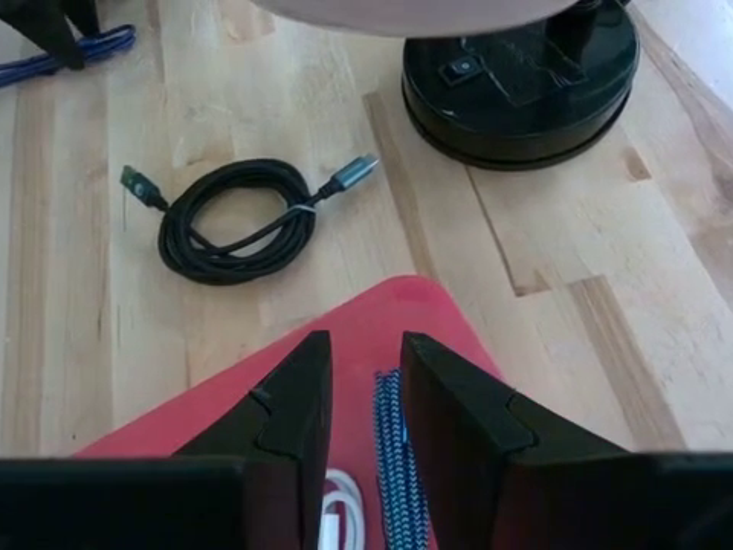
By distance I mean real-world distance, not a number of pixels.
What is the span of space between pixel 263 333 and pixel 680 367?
0.656 ft

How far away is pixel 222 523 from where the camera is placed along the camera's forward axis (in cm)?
3.4

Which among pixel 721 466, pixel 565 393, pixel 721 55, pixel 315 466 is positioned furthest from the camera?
pixel 721 55

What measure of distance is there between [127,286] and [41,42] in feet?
0.625

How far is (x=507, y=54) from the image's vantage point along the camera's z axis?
27.9cm

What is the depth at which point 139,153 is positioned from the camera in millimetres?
328

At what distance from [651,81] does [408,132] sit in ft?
0.458

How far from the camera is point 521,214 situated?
273 mm

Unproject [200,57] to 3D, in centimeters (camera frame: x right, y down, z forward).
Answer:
(-12.2, -16.0, 35.5)

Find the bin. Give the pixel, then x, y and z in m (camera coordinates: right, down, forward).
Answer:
(361, 352), at (-0.003, 0.038, 0.247)

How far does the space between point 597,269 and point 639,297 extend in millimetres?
22

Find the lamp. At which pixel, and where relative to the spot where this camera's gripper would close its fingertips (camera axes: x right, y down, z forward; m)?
(521, 77), offset (0.080, -0.124, 0.163)

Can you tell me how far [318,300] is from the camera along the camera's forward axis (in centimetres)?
27.0

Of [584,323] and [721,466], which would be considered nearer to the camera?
[721,466]

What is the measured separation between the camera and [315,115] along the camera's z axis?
31.9 centimetres

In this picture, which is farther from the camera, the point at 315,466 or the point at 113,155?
the point at 113,155

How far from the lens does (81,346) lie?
0.915 feet

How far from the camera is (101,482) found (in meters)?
0.033

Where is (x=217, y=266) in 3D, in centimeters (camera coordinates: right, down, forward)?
(-8.2, -0.5, 26.9)
